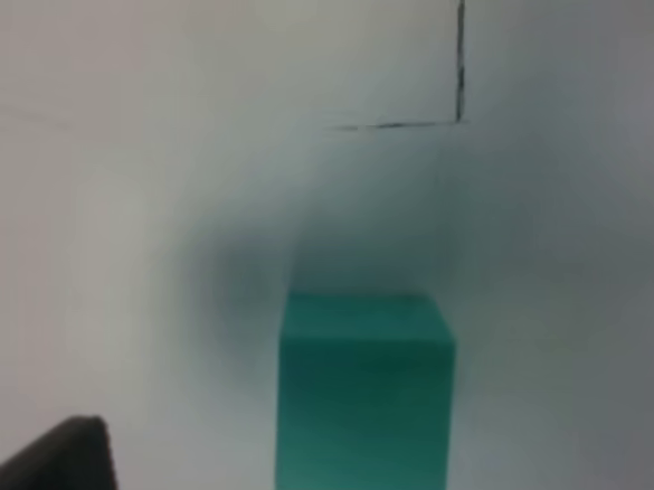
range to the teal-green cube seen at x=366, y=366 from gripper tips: 1.1 in
